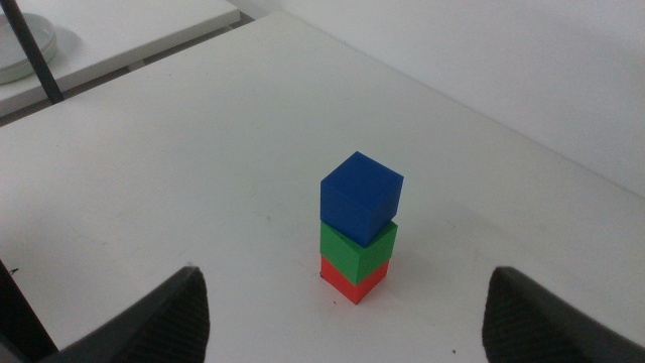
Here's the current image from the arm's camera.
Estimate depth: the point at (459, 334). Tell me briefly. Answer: The range from the camera to the point at (459, 334) is 44.2cm.
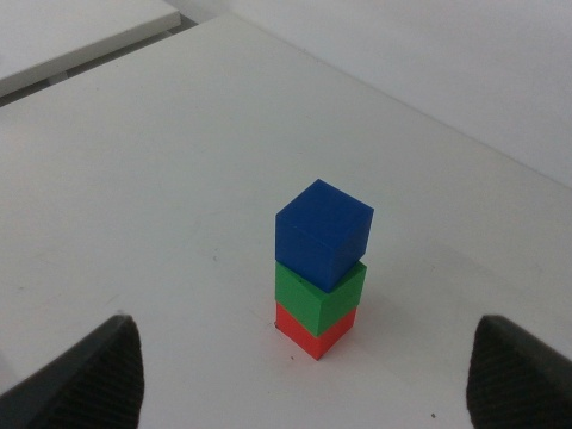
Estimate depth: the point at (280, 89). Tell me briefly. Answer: The range from the camera to the point at (280, 89) is 73.5cm.
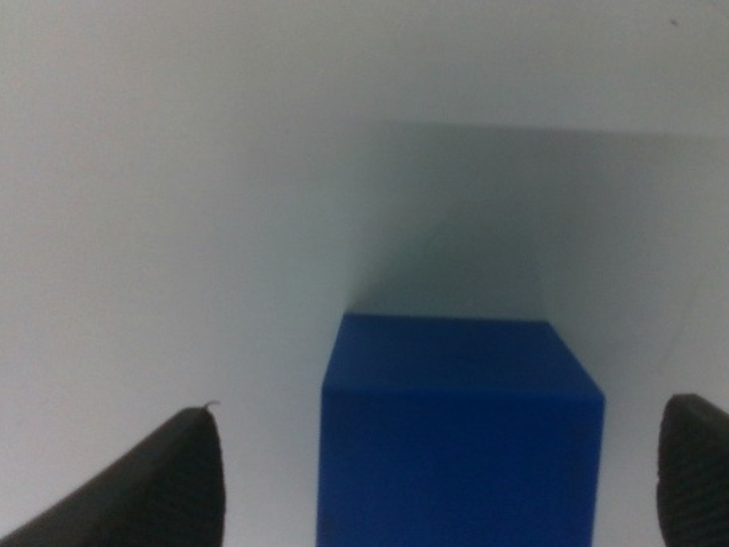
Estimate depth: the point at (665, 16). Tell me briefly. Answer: The range from the camera to the point at (665, 16) is 16.1cm.
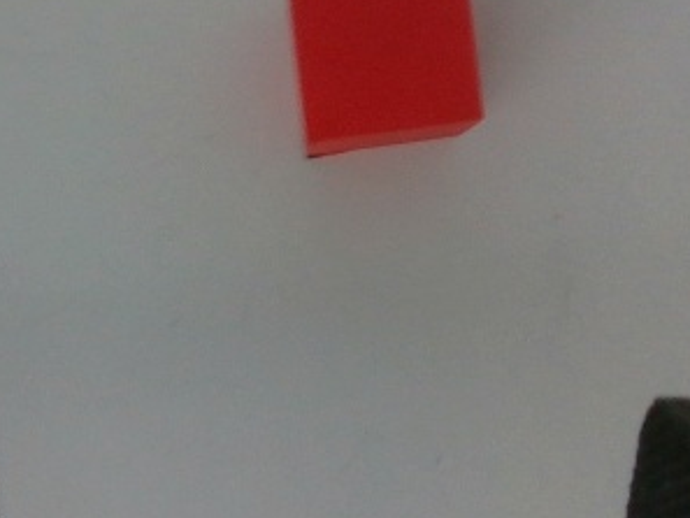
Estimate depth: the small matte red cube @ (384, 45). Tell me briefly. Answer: The range from the camera to the small matte red cube @ (384, 45) is 28.9cm.
